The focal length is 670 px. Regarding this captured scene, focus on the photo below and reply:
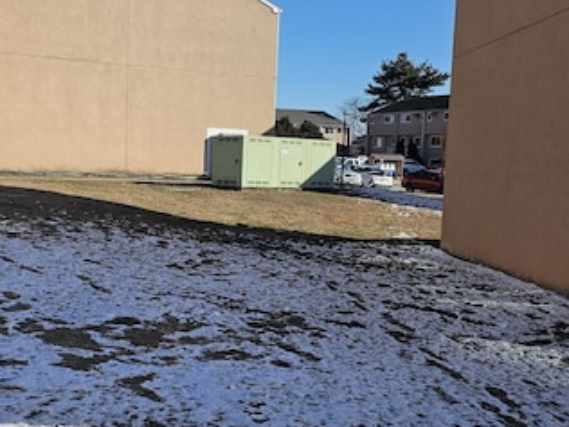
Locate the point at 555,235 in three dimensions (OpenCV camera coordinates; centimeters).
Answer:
(323, 26, 879)

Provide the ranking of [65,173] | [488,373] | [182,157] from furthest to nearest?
1. [182,157]
2. [65,173]
3. [488,373]

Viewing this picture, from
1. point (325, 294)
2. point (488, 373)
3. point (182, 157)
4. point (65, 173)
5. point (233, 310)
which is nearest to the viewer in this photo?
point (488, 373)

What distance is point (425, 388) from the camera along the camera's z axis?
15.5ft

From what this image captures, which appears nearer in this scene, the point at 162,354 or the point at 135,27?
the point at 162,354

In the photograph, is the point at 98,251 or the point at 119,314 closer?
the point at 119,314

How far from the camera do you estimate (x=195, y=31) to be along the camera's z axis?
26.6 metres

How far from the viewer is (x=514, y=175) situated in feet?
32.7

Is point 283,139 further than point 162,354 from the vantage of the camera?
Yes

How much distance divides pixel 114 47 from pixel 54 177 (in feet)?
23.5

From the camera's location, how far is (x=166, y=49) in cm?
2581

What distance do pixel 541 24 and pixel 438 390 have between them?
6201 mm

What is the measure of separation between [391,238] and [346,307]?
7605 mm

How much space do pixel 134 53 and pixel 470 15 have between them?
1621 centimetres

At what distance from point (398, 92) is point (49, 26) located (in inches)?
2259

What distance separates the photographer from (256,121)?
2872 centimetres

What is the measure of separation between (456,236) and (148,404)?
9.09 meters

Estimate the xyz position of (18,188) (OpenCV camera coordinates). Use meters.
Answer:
(-5.78, -0.56, 13.79)

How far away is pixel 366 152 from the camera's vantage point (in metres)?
76.9

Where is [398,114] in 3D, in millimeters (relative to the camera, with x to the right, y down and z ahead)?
(10816, -9718, 68000)

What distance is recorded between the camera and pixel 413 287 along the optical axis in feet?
28.4

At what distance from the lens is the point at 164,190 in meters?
17.8

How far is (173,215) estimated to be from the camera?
13.1 meters
